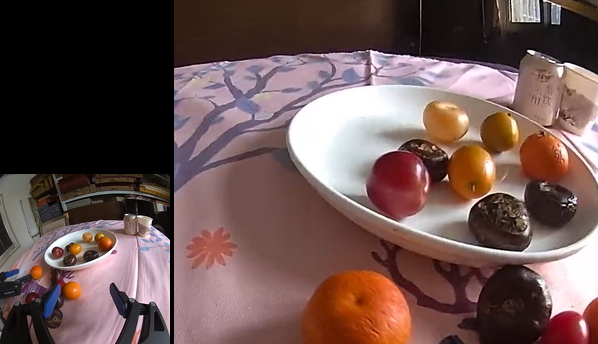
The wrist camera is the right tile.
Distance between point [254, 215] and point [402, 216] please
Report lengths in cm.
9.7 cm

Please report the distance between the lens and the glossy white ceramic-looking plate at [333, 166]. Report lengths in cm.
25.9 cm

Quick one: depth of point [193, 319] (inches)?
5.6 in

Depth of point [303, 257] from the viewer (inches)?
7.5 in

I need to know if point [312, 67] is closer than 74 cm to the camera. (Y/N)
Y

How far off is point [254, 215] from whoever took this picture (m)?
0.215 m

